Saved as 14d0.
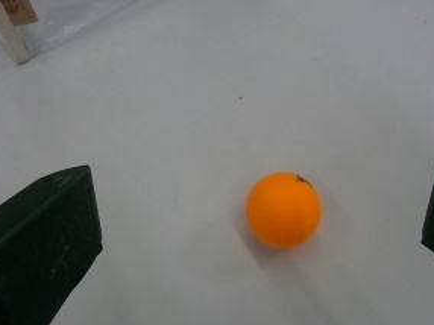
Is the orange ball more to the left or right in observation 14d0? Right.
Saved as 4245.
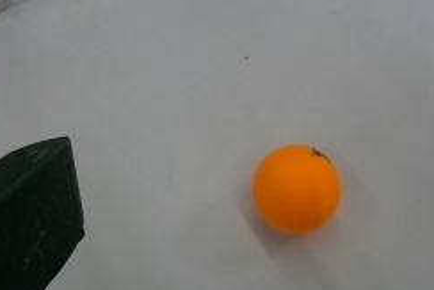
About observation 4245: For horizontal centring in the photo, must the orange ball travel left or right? Left.
